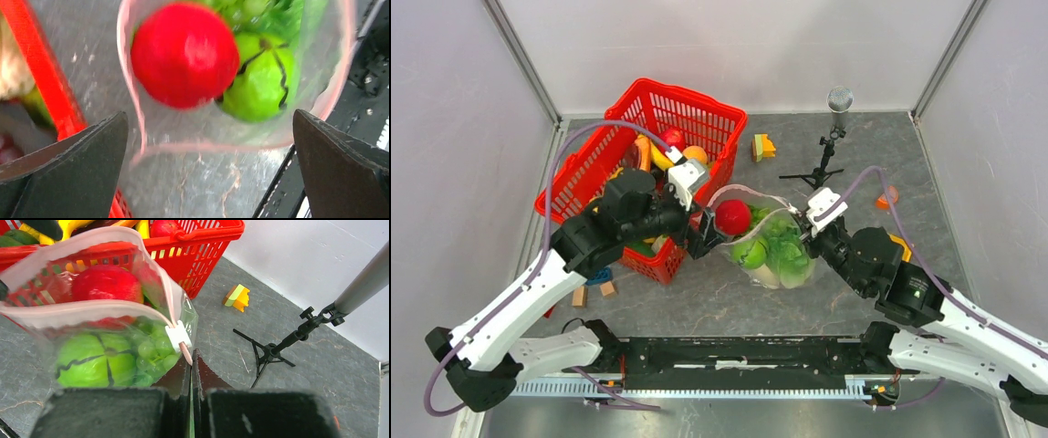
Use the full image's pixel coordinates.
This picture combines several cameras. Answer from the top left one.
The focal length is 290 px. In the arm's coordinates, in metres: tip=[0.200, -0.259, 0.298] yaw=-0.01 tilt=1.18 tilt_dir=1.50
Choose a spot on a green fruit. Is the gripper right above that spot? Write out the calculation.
Green fruit: pixel (259, 79)
Where the gripper would land: (184, 149)
Error right in the image ≈ 0.045 m
Error up in the image ≈ 0.037 m
Image right, in the arm's axes = (cos(yaw), sin(yaw)) = (cos(-0.01), sin(-0.01)) = (1.000, -0.010)
Image up, in the arm's axes = (-sin(yaw), cos(yaw)) = (0.010, 1.000)
Move = error right × image right + error up × image up = 0.045 × (1.000, -0.010) + 0.037 × (0.010, 1.000) = (0.045, 0.037) m
Goal = tip + move = (0.200, -0.259) + (0.045, 0.037) = (0.245, -0.222) m
Distance to move = √(0.045² + 0.037²) = 0.058 m
Lined up (within 0.02 m)? 0.058 ≥ 0.02, so no
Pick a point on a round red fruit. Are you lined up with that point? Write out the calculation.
Round red fruit: pixel (185, 52)
Where the gripper would land: (184, 149)
Error right in the image ≈ -0.012 m
Error up in the image ≈ 0.041 m
Image right, in the arm's axes = (cos(yaw), sin(yaw)) = (cos(-0.01), sin(-0.01)) = (1.000, -0.010)
Image up, in the arm's axes = (-sin(yaw), cos(yaw)) = (0.010, 1.000)
Move = error right × image right + error up × image up = -0.012 × (1.000, -0.010) + 0.041 × (0.010, 1.000) = (-0.012, 0.041) m
Goal = tip + move = (0.200, -0.259) + (-0.012, 0.041) = (0.188, -0.218) m
Distance to move = √((-0.012)² + 0.041²) = 0.043 m
Lined up (within 0.02 m)? 0.043 ≥ 0.02, so no
